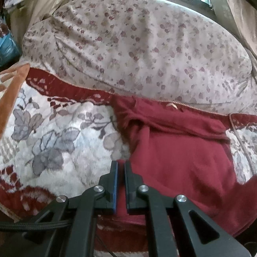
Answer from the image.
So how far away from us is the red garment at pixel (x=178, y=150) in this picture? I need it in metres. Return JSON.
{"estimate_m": 0.267}
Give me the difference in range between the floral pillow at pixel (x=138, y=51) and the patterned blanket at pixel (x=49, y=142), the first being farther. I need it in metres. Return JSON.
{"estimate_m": 0.194}
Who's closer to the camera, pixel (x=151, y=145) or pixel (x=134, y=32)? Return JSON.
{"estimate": "pixel (x=151, y=145)"}
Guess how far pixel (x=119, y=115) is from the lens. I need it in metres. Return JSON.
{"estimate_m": 0.309}
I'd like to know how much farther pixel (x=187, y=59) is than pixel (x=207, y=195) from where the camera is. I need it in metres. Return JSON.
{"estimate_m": 0.266}
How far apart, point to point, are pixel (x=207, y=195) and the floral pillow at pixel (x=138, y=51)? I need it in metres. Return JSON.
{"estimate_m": 0.534}
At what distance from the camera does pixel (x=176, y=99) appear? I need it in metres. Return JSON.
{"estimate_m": 0.495}
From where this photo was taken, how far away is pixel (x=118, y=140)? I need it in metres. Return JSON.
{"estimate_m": 0.273}
